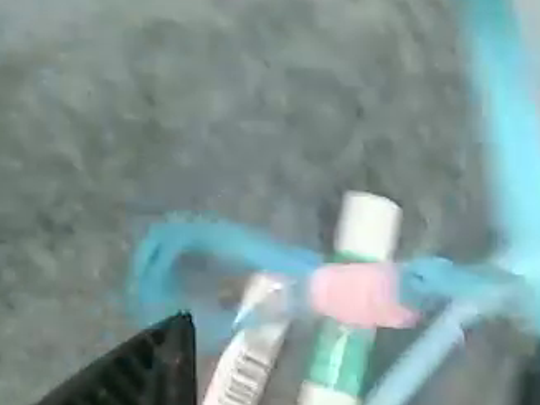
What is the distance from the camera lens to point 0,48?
25.2cm

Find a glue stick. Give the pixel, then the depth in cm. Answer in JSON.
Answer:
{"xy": [339, 369], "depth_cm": 25.7}

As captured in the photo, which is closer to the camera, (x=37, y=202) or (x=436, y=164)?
(x=37, y=202)

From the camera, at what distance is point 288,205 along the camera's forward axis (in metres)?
0.273

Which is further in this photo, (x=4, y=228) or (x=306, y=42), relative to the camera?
(x=306, y=42)

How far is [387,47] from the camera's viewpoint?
28.7 centimetres

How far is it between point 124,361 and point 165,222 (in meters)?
0.148

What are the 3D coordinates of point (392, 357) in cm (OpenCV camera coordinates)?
(4.6, 5.8, 27.9)

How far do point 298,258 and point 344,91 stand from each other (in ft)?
0.214

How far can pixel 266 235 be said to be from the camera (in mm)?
270

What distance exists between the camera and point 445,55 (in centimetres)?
29.3

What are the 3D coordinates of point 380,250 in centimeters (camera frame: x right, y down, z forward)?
(3.9, 1.7, 26.5)

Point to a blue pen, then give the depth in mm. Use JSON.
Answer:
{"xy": [402, 362], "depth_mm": 276}

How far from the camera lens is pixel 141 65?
263mm

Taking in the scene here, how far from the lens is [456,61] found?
0.966 ft

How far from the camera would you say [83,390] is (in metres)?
0.106

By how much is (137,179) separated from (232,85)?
0.049 m

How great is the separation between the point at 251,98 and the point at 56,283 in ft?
0.312
